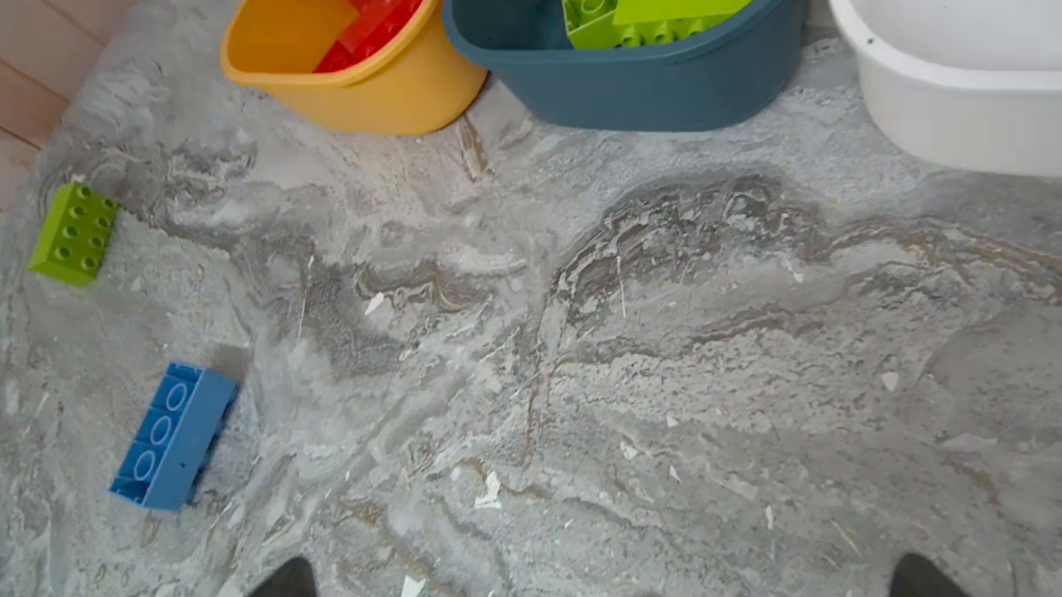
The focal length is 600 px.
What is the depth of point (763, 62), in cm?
23.8
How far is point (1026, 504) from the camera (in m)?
0.179
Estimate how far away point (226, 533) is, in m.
0.297
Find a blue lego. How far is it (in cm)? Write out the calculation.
Pixel: (184, 419)
Edge pixels: (143, 422), (208, 453)
Apparent size = sqrt((208 - 143)^2 + (453 - 422)^2) = 72 px
Actual size ≈ 3.8 cm
Depth = focal length * actual size / apparent size = 600 * 3.8 / 72 = 31.7 cm
